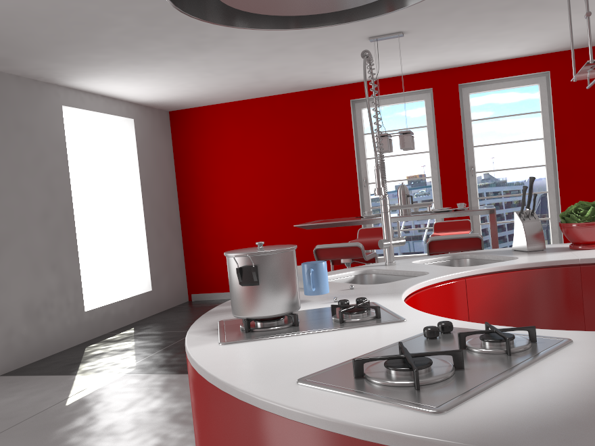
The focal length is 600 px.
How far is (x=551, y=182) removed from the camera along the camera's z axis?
6.90 meters

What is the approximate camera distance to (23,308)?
17.5ft

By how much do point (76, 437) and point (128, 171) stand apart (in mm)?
4472

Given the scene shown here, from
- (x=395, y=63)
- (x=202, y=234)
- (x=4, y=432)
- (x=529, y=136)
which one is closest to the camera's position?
(x=4, y=432)

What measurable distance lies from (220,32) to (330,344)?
395cm

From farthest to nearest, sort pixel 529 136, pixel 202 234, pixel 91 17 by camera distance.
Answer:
pixel 202 234, pixel 529 136, pixel 91 17

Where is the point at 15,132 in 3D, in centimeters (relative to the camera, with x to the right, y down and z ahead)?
(-254, -82, 542)

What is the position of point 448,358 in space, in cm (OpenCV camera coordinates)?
(27, 25, 108)

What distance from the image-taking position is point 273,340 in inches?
54.5

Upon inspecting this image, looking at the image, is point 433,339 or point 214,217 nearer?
point 433,339

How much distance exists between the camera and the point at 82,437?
337cm

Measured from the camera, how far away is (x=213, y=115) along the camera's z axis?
7968 mm

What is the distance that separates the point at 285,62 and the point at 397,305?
4709 mm

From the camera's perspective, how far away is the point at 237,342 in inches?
54.7

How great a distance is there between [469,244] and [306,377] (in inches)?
138

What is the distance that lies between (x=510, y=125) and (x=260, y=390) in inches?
262

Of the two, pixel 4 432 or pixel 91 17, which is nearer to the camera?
pixel 4 432

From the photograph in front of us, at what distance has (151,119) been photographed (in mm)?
7696

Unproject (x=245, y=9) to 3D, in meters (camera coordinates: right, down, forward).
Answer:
(-0.12, -0.50, 1.41)

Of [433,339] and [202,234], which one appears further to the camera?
[202,234]

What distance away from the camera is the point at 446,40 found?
571 cm

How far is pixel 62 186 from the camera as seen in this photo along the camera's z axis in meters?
5.96

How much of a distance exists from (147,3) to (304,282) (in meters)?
2.84
